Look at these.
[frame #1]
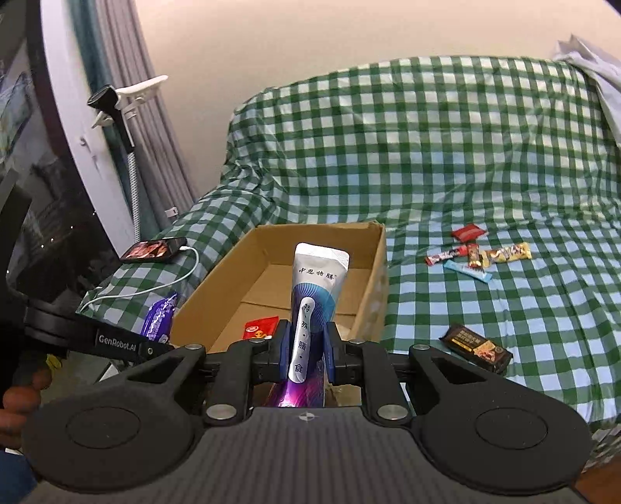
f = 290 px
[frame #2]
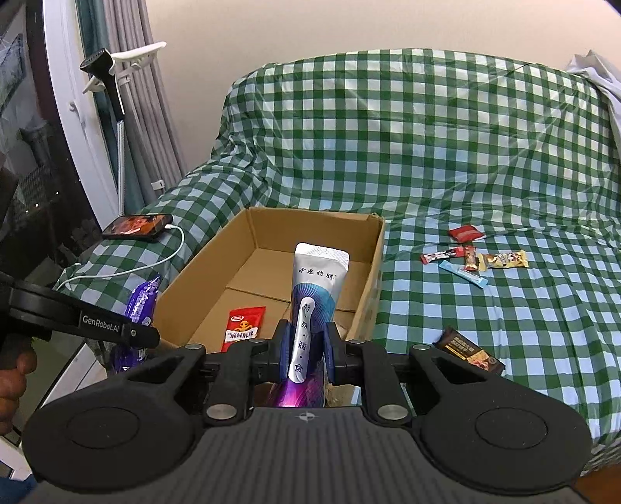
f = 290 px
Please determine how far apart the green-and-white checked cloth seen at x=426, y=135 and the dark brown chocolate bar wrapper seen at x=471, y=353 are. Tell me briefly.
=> About 0.552 metres apart.
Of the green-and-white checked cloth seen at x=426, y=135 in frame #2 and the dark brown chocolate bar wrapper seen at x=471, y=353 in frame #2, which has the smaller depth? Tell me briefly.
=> The dark brown chocolate bar wrapper is in front.
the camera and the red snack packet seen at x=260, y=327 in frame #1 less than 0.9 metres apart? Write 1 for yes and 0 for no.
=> 1
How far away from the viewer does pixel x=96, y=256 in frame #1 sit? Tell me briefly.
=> 1.224 metres.
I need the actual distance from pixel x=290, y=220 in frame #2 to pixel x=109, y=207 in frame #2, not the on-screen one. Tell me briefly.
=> Somewhere around 0.964 metres.
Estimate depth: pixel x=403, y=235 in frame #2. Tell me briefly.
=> Approximately 0.645 metres.
